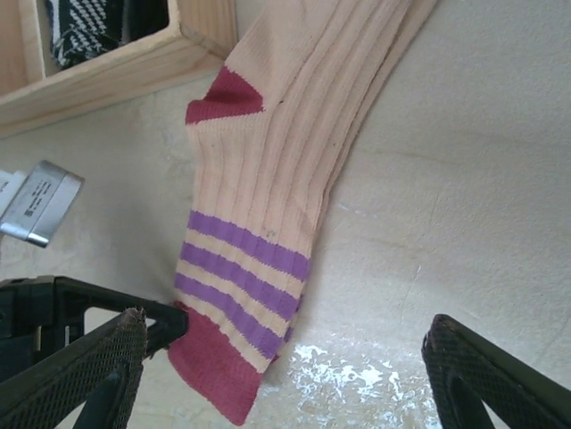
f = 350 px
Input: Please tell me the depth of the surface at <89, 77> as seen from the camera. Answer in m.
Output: About 0.203 meters from the camera.
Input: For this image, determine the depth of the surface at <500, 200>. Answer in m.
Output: About 0.151 meters from the camera.
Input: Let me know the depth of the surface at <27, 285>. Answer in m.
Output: 0.168 meters.
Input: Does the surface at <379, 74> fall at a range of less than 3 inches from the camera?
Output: No.
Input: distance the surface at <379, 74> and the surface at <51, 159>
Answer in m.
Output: Roughly 0.286 meters.
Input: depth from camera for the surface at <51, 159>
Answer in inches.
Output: Maybe 12.1 inches.
